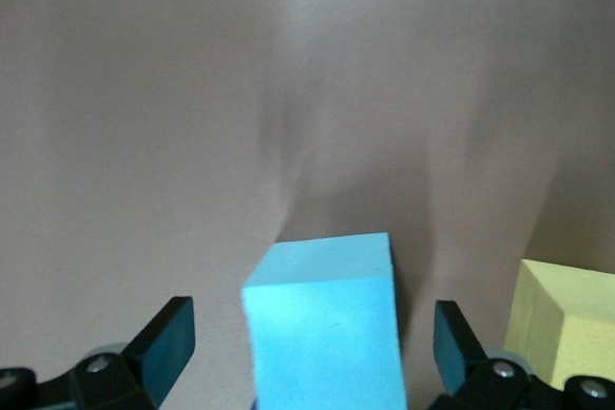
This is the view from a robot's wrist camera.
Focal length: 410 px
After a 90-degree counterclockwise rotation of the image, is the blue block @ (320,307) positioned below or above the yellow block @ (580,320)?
below
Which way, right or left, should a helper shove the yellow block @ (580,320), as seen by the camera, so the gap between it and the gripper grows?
right
